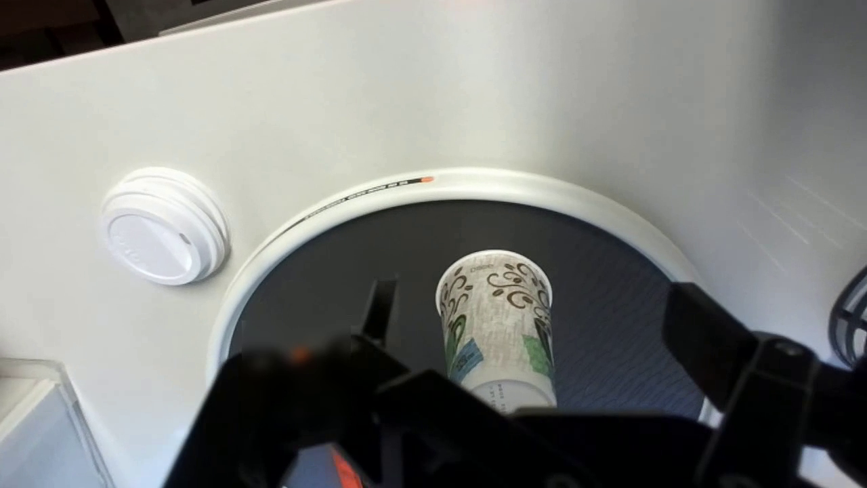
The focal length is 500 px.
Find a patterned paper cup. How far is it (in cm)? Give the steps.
Pixel: (495, 285)
Edge pixels: (444, 333), (550, 329)
Size in pixels = √((550 - 444)² + (333 - 329)²) = 106 px
True size ≈ 7.0 cm
Distance = focal length × true size / size in pixels = 500 × 7.0 / 106 = 33.0 cm
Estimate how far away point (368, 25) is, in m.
0.316
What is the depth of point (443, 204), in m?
0.350
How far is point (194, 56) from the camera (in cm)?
32.9
